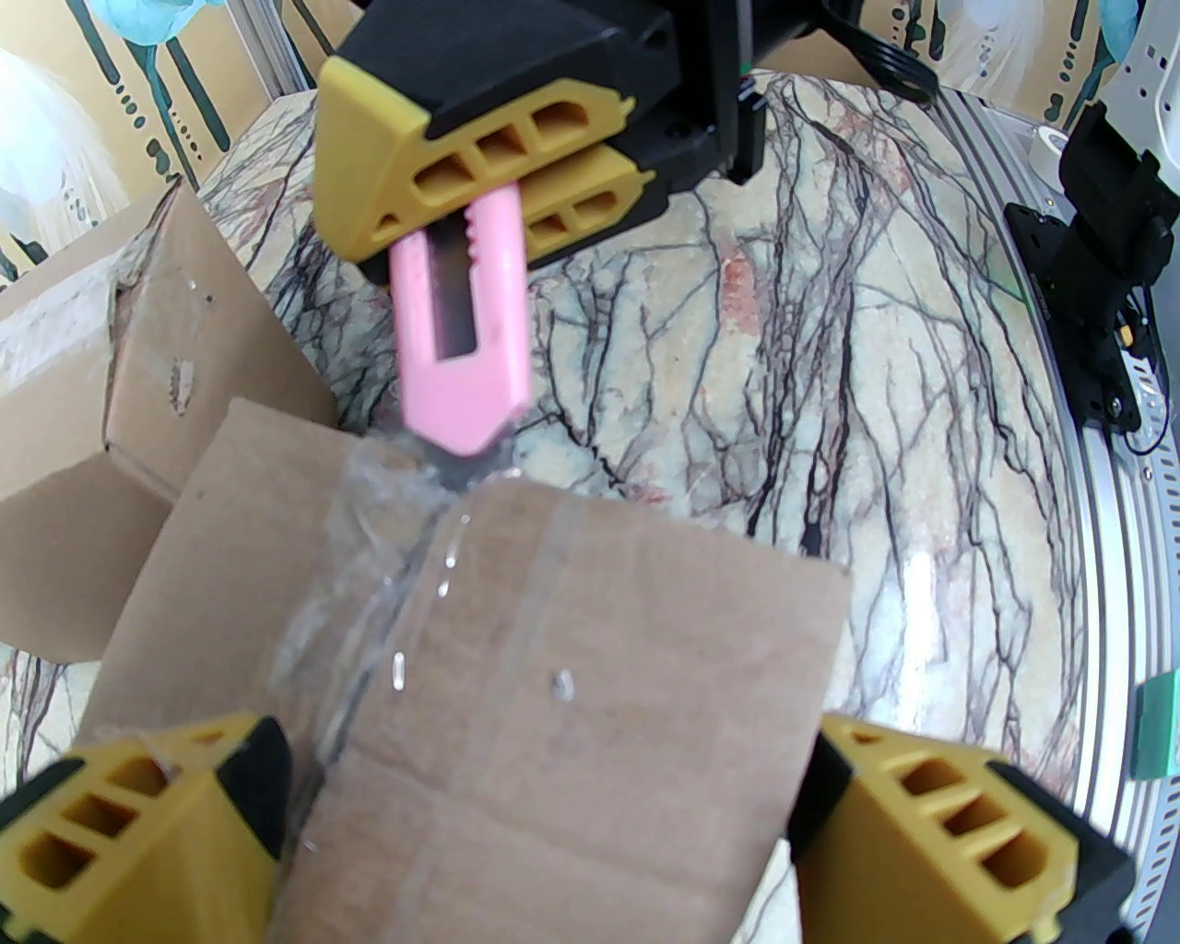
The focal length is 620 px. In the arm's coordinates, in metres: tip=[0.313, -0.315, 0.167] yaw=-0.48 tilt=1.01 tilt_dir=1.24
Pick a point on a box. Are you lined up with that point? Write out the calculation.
Box: pixel (555, 702)
Going straight down, the gripper lands at: (503, 736)
Gap right in the image ≈ 0.011 m
Gap up in the image ≈ 0.005 m
Image right, in the arm's axes = (cos(yaw), sin(yaw)) = (cos(-0.48), sin(-0.48)) = (0.887, -0.462)
Image up, in the arm's axes = (-sin(yaw), cos(yaw)) = (0.462, 0.887)
Move = gap right × image right + gap up × image up = 0.011 × (0.887, -0.462) + 0.005 × (0.462, 0.887) = (0.012, -0.001) m
New position = tip + move = (0.313, -0.315) + (0.012, -0.001) = (0.325, -0.316) m
Length of the move = √(0.012² + (-0.001)²) = 0.012 m
Lined up (within 0.02 m)? 0.012 < 0.02, so yes
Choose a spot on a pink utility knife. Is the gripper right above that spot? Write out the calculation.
Pink utility knife: pixel (456, 273)
Going straight down, the gripper lands at: (503, 736)
Gap right in the image ≈ -0.004 m
Gap up in the image ≈ 0.080 m
Image right, in the arm's axes = (cos(yaw), sin(yaw)) = (cos(-0.48), sin(-0.48)) = (0.887, -0.462)
Image up, in the arm's axes = (-sin(yaw), cos(yaw)) = (0.462, 0.887)
Move = gap right × image right + gap up × image up = -0.004 × (0.887, -0.462) + 0.080 × (0.462, 0.887) = (0.033, 0.073) m
New position = tip + move = (0.313, -0.315) + (0.033, 0.073) = (0.346, -0.242) m
Length of the move = √(0.033² + 0.073²) = 0.080 m
Lined up (within 0.02 m)? 0.080 ≥ 0.02, so no
